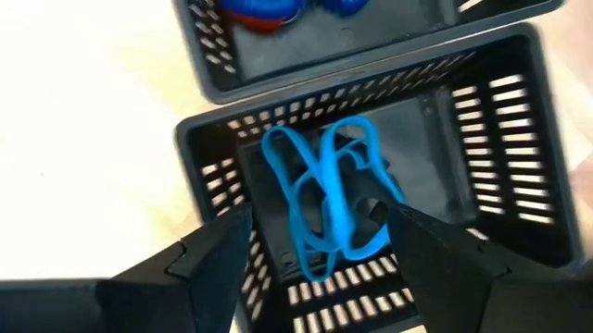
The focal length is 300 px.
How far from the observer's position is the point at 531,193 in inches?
5.71

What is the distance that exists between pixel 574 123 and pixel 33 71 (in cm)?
31.8

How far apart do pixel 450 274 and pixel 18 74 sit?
218mm

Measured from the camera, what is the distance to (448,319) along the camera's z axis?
0.239 feet

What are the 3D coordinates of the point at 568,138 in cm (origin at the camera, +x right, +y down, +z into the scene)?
(17.3, -1.7, 18.8)

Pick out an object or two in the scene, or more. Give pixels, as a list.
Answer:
- dark mesh basket (519, 147)

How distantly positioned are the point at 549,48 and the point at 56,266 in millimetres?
319

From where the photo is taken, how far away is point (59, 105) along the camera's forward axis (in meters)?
0.162

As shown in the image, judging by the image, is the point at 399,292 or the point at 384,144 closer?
the point at 399,292

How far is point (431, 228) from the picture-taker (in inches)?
3.27

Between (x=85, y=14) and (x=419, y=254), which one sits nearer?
(x=419, y=254)

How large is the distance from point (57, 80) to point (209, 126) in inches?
4.23

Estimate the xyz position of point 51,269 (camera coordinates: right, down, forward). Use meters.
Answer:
(-0.138, 0.059, 0.169)

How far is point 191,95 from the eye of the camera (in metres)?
0.168

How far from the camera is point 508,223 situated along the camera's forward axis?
0.161m

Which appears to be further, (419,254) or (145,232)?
(145,232)

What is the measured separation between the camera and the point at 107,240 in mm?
170

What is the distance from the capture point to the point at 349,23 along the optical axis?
0.557 ft
